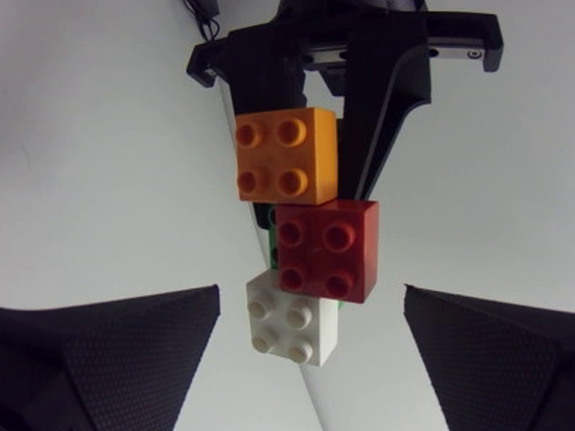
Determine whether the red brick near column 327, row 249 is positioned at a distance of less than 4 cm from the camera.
nope

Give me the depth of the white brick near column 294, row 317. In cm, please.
11.4 cm

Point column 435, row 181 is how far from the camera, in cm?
64.4 cm

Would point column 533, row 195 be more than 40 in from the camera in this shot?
nope

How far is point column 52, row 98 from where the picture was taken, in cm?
23.7 cm

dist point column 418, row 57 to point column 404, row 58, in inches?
0.9 in

